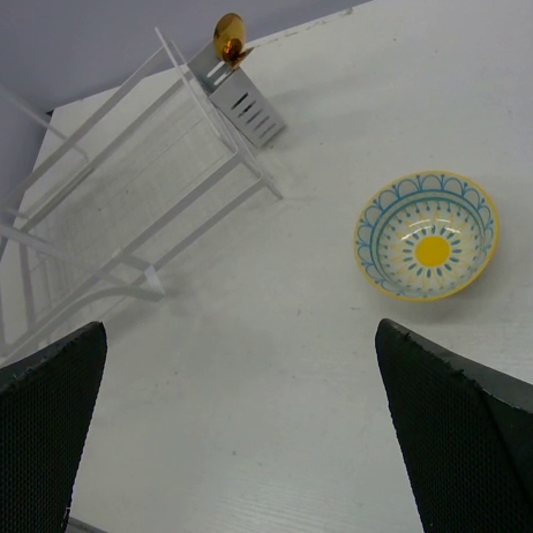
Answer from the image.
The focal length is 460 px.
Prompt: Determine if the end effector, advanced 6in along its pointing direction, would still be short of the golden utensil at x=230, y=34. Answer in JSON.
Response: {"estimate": true}

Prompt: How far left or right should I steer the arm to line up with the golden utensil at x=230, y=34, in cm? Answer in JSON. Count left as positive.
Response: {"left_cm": 1.4}

